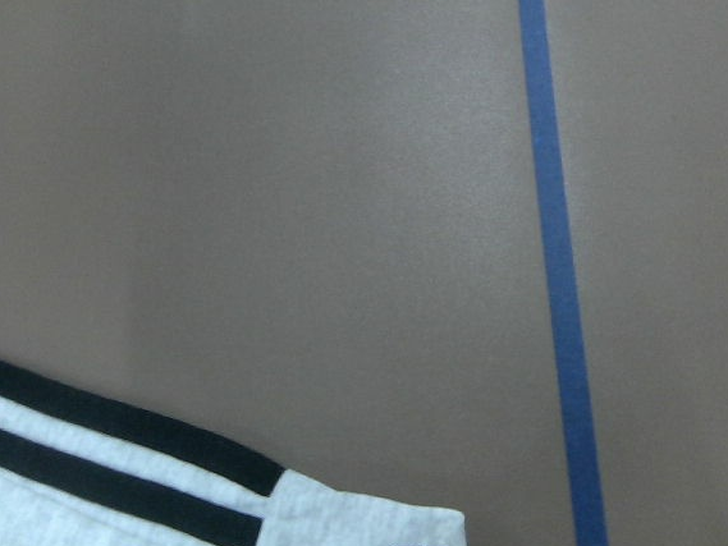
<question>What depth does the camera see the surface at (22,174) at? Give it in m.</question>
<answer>0.227 m.</answer>
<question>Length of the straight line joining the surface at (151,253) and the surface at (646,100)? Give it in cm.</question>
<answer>19.5 cm.</answer>
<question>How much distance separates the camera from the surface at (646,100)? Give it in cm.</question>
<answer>22.4 cm.</answer>
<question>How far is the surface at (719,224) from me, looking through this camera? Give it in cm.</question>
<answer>21.1 cm.</answer>
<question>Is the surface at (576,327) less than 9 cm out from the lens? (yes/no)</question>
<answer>No.</answer>
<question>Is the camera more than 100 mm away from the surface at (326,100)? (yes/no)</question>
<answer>Yes.</answer>
